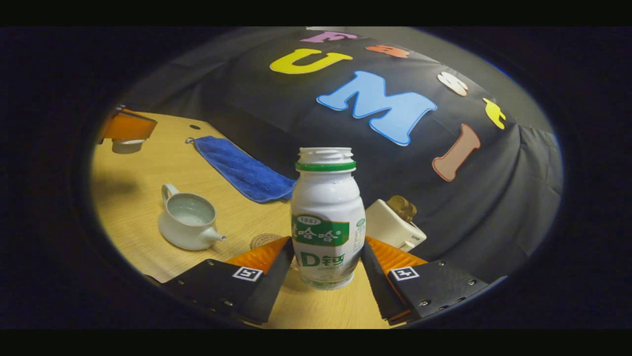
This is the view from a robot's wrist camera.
Comparing how far the bottle near <326, 217> and the surface at <200, 106> are from the camera, the farther is the surface at <200, 106>.
Comparing how far the surface at <353, 113> and the surface at <337, 249> are from the camera, the farther is the surface at <353, 113>.
Comparing how far the surface at <250, 285> and the surface at <318, 279> are from the camera, the farther is the surface at <318, 279>.
Comparing how far the surface at <273, 91> and the surface at <375, 125> are from the camera, the farther is the surface at <273, 91>.
Measured in 3D, the distance from the bottle near <326, 217> to the surface at <353, 113> is fifty centimetres.
